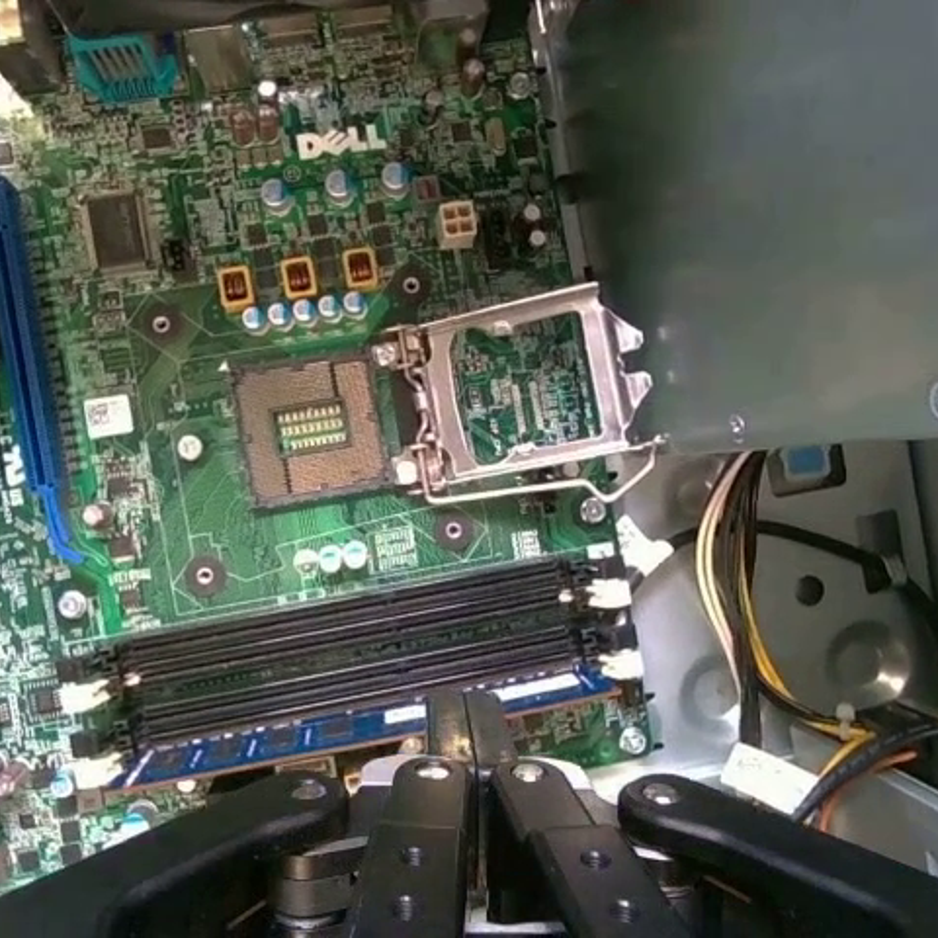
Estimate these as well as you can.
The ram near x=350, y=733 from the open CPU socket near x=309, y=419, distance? 9.1 centimetres
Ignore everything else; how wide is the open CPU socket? 4.0 centimetres
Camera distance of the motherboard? 22.8 centimetres
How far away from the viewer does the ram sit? 20.9 centimetres
